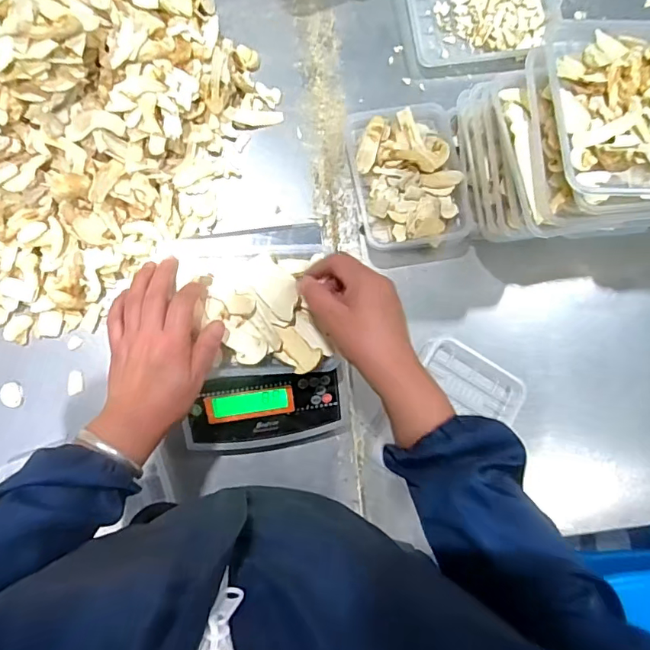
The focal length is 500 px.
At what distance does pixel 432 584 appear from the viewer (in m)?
0.258

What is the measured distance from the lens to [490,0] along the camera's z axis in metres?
0.701

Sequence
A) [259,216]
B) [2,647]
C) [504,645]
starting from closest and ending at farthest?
[2,647], [504,645], [259,216]

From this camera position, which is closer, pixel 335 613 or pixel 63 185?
pixel 335 613

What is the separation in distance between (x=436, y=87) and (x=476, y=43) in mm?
89

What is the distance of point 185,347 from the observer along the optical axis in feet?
1.532

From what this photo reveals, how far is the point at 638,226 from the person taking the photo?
669 millimetres

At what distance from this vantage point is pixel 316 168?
0.659 metres

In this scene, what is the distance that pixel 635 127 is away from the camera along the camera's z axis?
1.472 ft

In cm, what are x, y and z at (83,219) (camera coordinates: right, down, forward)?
(-28.2, -12.3, 58.1)

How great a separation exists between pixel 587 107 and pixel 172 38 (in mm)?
469

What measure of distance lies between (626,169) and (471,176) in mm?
193

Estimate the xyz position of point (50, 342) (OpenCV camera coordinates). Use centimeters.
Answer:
(-33.0, 2.2, 60.0)

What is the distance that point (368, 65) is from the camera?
2.245 ft

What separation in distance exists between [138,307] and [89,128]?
9.11 inches

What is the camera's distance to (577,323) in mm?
659

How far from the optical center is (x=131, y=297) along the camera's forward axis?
0.477 meters

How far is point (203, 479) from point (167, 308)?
239mm

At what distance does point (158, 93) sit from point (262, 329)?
0.983 ft

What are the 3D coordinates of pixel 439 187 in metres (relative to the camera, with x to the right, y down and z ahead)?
(0.143, -0.172, 0.622)

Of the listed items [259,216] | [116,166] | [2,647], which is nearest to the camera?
[2,647]

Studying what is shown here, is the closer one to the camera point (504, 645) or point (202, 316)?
point (504, 645)

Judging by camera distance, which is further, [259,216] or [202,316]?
[259,216]
